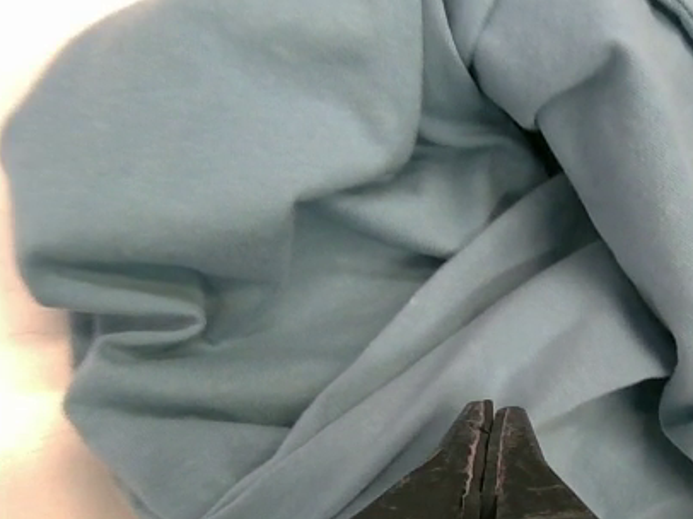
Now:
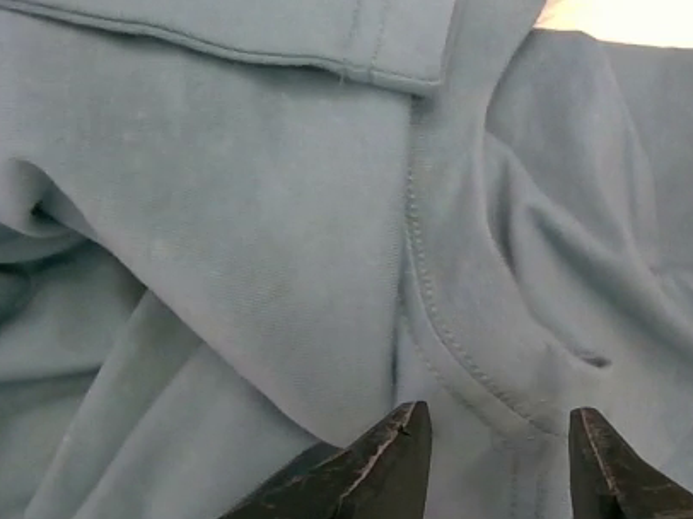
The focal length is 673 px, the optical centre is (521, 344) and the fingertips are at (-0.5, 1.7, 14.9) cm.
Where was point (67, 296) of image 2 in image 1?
[445, 186]
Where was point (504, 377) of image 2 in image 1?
out of view
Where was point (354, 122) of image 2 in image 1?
out of view
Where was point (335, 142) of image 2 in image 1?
out of view
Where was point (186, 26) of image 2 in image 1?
out of view
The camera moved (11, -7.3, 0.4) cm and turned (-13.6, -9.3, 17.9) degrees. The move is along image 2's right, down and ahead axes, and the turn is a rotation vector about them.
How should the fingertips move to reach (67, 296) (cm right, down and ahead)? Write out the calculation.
In image 1: (445, 186)
Lens distortion: small
With the camera's turn undone = (445, 186) rotated by (13.6, 9.3, -17.9) degrees = (477, 26)
Parallax in x = 477 - 67 = 410 px
Pixels from centre = 477 - 521 = -44 px
Depth = (focal length * move right - pixels from centre * move ahead) / parallax = (673 * 11 - (-44) * 0.4) / 410 = (7403 - (-17.6)) / 410 = 7420.6 / 410 = 18.1 cm
Right of the camera ≈ -12.4 cm
Down from the camera ≈ -1.3 cm
From the fingertips = (right, down, depth) - fingertips = (-12.4, -1.3, 18.1) - (-0.5, 1.7, 14.9) = (-11.9, -3.0, 3.2) cm
Between the fingers? no
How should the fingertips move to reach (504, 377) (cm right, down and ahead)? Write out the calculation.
In image 1: out of view, so can't triangulate
Depth ≈ 15.8 cm
Right of the camera = (x - centre x) * depth / focal length = (504 - 521) * 15.8 / 673 = -0.4 cm
Down from the camera = (y - centre y) * depth / focal length = (377 - 344) * 15.8 / 673 = 0.8 cm
From the fingertips = (right, down, depth) - fingertips = (-0.4, 0.8, 15.8) - (-0.5, 1.7, 14.9) = (0.1, -0.9, 0.9) cm
Between the fingers? maybe
